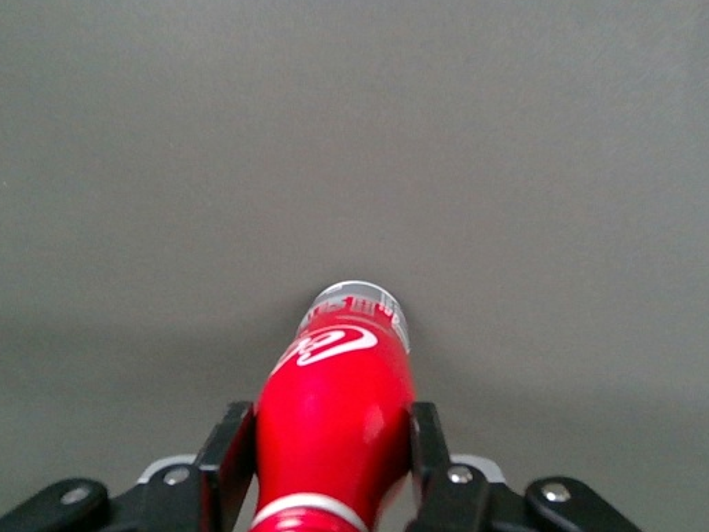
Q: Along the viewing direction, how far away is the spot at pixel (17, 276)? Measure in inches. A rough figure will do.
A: 11
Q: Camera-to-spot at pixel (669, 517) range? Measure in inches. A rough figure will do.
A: 12
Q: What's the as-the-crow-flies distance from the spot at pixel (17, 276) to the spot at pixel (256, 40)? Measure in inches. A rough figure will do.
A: 7
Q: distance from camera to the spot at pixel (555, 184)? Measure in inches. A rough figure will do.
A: 11
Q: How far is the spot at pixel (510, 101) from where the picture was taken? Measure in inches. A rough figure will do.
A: 10
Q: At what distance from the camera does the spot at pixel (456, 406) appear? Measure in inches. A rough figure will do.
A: 12
